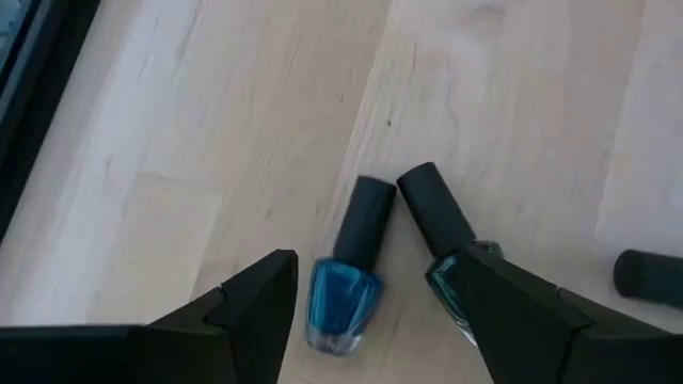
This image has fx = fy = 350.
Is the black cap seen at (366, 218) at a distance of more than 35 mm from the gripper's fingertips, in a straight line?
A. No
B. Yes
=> A
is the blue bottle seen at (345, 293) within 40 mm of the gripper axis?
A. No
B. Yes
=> B
